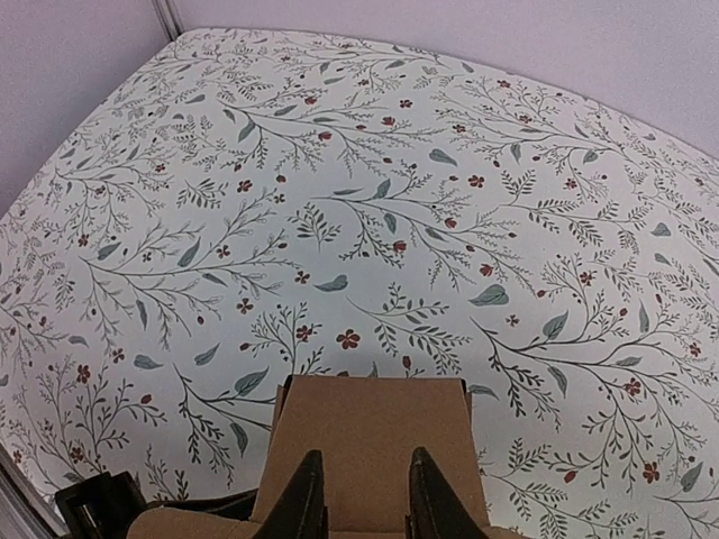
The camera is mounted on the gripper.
Is it the case that the spot at pixel (497,62) lies farther from the camera than the spot at pixel (94,246)? (Y/N) -> Y
Along the viewing direction, how far away is the spot at pixel (444,140)? -> 15.5 inches
Distance of the spot at pixel (382,290) from the lens? -> 12.3 inches
